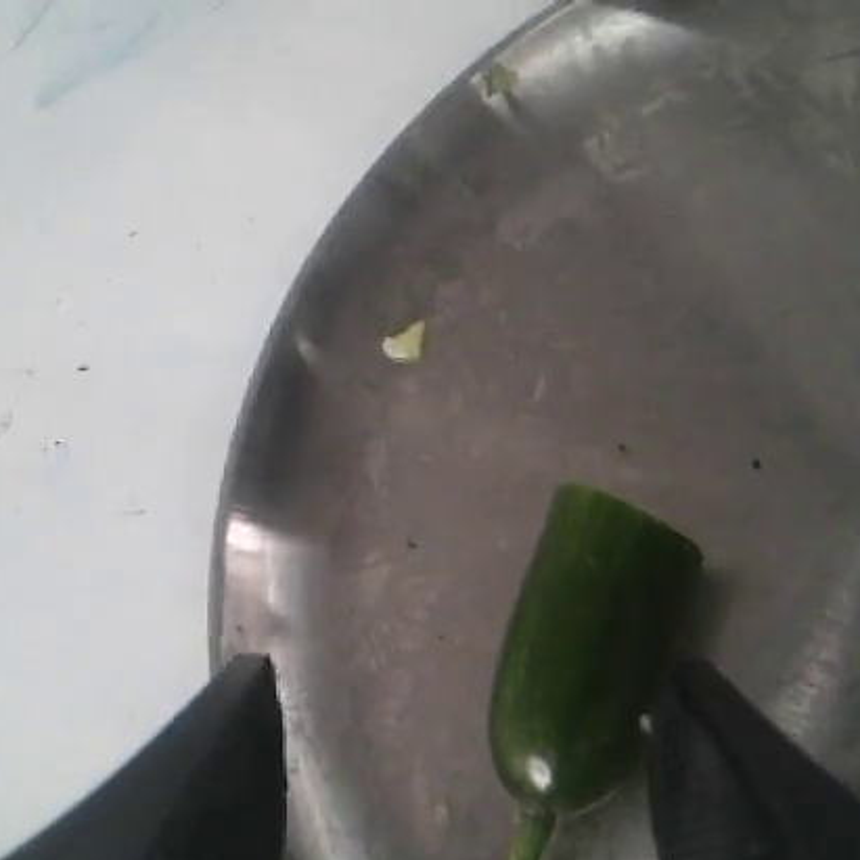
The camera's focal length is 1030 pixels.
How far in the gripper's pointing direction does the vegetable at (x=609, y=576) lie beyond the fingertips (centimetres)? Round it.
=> 5 centimetres
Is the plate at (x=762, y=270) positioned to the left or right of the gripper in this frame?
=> right
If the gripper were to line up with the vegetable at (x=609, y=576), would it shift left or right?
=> right
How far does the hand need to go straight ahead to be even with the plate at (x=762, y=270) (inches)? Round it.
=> 4 inches
